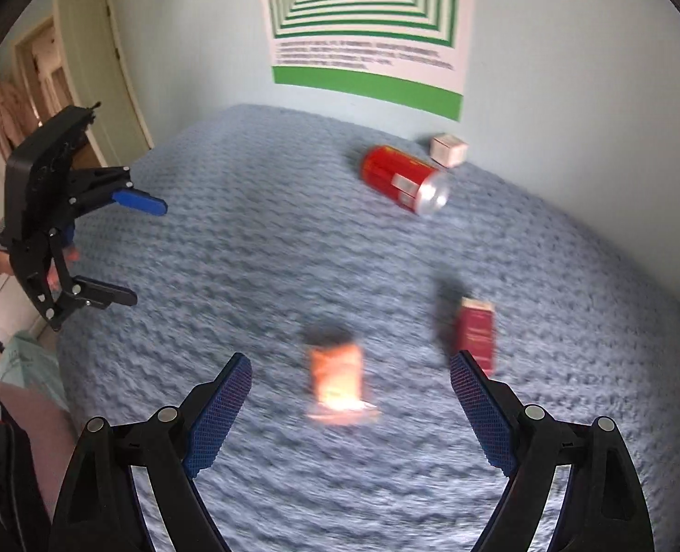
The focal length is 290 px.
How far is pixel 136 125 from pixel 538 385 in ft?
7.892

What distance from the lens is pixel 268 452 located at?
18.2cm

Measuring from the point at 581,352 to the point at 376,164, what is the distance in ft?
1.025

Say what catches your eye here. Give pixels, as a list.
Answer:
- doorway (47, 87)
- green-striped poster (370, 36)

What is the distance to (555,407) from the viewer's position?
7.01 inches

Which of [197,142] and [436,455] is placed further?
[197,142]

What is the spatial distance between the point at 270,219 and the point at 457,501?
35.7cm

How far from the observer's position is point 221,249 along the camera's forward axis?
0.322 m

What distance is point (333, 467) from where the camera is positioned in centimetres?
17.4

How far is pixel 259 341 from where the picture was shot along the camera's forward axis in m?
0.246

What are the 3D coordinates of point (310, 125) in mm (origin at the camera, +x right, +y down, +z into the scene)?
(-63, -310, 527)

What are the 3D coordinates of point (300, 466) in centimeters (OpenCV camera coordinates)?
(-3.1, 14.1, 17.5)

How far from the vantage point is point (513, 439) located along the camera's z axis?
0.059 metres

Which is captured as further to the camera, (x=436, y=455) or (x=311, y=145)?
(x=311, y=145)

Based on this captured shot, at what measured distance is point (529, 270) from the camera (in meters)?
0.270

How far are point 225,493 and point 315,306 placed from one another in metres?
0.188

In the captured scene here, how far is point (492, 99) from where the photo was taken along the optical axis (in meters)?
0.311

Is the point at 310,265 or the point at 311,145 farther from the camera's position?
the point at 311,145
